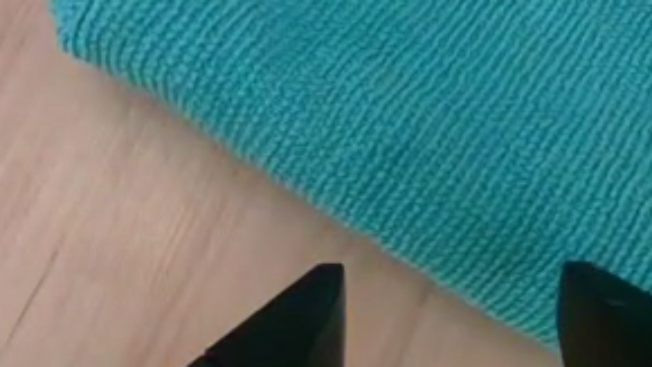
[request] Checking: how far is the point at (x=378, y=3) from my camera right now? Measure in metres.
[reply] 0.133 m
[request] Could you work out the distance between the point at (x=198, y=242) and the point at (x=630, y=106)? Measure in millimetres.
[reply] 84 mm
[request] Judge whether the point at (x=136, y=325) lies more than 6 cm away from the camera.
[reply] yes
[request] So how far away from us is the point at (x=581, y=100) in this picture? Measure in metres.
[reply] 0.132 m
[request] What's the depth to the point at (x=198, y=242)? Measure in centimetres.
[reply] 13.7 cm
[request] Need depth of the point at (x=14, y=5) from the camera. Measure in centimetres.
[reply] 14.4 cm
